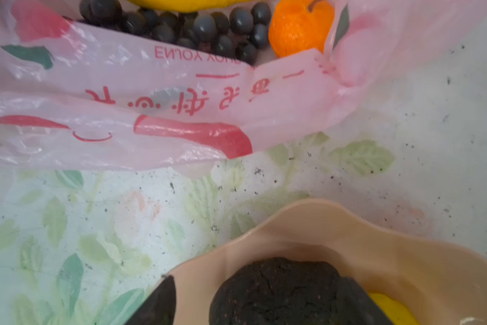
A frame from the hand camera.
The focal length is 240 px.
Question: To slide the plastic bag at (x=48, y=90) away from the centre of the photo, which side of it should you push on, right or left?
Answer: Right.

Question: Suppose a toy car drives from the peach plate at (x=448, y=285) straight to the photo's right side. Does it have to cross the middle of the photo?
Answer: No.

